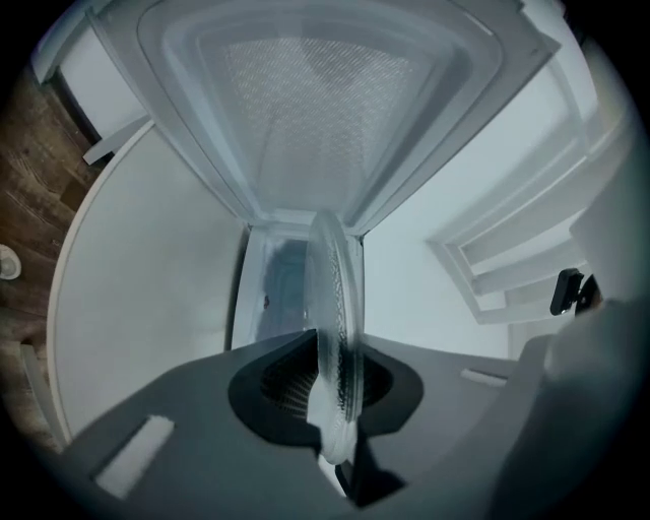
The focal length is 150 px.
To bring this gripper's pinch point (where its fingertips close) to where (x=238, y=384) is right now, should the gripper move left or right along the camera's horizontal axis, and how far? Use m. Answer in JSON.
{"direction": "left", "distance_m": 0.043}

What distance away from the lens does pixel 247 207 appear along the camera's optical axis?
0.690 ft

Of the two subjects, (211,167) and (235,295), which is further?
(235,295)

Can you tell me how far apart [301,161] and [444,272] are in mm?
964

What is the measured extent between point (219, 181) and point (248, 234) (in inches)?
5.34

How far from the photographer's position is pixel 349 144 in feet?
0.380

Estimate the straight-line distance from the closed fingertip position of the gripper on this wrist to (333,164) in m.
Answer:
0.150

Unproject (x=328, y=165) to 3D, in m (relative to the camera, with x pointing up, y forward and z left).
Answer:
(0.094, 0.140, -0.005)

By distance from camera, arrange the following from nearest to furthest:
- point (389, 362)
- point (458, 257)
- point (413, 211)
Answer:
point (389, 362) → point (413, 211) → point (458, 257)

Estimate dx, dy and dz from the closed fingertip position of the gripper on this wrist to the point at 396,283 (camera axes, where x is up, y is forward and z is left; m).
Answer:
(-0.071, 0.573, -0.341)

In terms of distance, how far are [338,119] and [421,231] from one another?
0.790 m

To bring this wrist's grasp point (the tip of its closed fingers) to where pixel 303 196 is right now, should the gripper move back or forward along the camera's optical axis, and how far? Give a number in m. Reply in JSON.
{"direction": "forward", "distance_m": 0.085}

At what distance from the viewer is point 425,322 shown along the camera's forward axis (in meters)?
0.639

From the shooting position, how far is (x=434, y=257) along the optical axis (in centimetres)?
77.2

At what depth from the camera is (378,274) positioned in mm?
683

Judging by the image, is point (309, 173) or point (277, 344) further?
point (309, 173)

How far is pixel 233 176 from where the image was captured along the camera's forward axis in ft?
0.488

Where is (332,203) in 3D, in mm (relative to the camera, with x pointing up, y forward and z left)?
(75, 205, -13)

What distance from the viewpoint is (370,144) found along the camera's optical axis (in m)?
0.111

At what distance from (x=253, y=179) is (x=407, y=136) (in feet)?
0.538

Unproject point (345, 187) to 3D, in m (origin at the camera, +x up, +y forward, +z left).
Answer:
(0.084, 0.172, -0.027)

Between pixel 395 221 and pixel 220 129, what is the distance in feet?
2.279

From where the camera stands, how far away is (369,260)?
2.290ft

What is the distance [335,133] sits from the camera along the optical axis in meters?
0.107

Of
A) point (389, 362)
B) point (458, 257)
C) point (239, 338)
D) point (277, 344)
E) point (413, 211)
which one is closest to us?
point (389, 362)

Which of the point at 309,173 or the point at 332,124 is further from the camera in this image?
the point at 309,173

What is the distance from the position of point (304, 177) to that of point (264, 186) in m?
0.054
